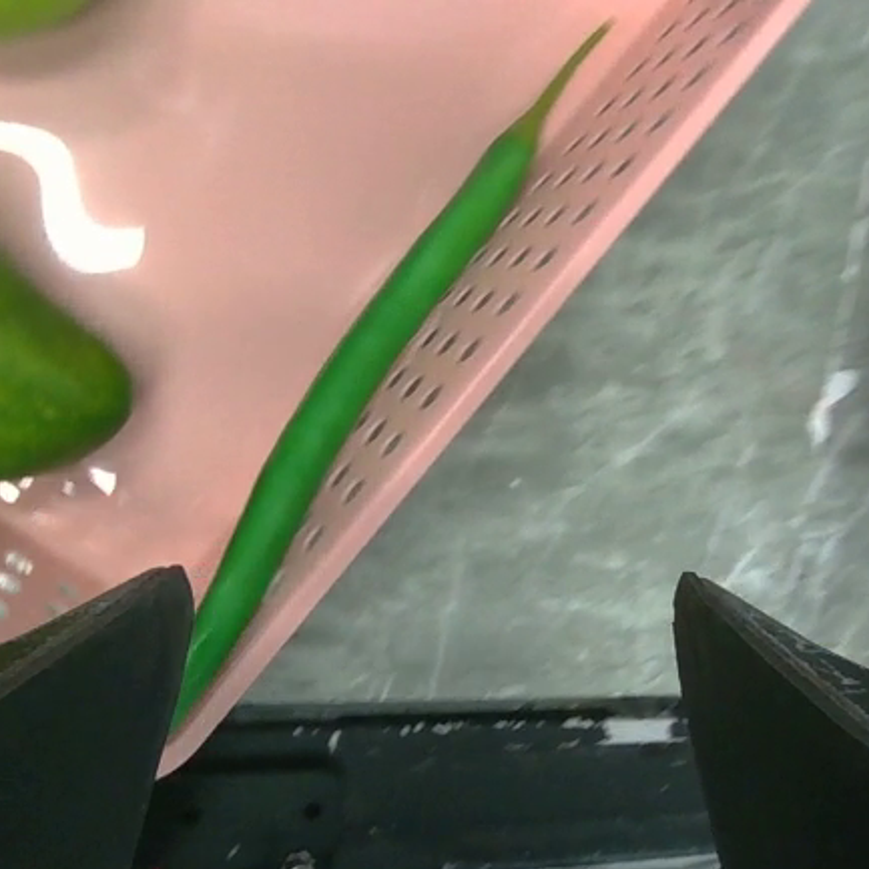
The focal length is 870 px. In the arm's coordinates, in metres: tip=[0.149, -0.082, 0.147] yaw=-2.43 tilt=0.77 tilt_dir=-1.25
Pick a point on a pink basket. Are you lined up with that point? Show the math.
Pink basket: at (271, 125)
Where the gripper would land if it went straight down: (359, 521)
Error right in the image ≈ -0.007 m
Error up in the image ≈ 0.101 m
Image right, in the arm's axes = (cos(yaw), sin(yaw)) = (cos(-2.43), sin(-2.43)) = (-0.757, -0.653)
Image up, in the arm's axes = (-sin(yaw), cos(yaw)) = (0.653, -0.757)
Move = error right × image right + error up × image up = -0.007 × (-0.757, -0.653) + 0.101 × (0.653, -0.757) = (0.071, -0.072) m
Target = tip + move = (0.149, -0.082) + (0.071, -0.072) = (0.220, -0.154) m
Distance to move = √(0.071² + (-0.072)²) = 0.101 m
Lined up (within 0.02 m)? 0.101 ≥ 0.02, so no
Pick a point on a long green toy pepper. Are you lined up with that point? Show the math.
Long green toy pepper: at (436, 259)
Where the gripper would land if it went straight down: (359, 521)
Error right in the image ≈ 0.036 m
Error up in the image ≈ 0.063 m
Image right, in the arm's axes = (cos(yaw), sin(yaw)) = (cos(-2.43), sin(-2.43)) = (-0.757, -0.653)
Image up, in the arm's axes = (-sin(yaw), cos(yaw)) = (0.653, -0.757)
Move = error right × image right + error up × image up = 0.036 × (-0.757, -0.653) + 0.063 × (0.653, -0.757) = (0.014, -0.071) m
Target = tip + move = (0.149, -0.082) + (0.014, -0.071) = (0.163, -0.153) m
Distance to move = √(0.014² + (-0.071)²) = 0.072 m
Lined up (within 0.02 m)? 0.072 ≥ 0.02, so no
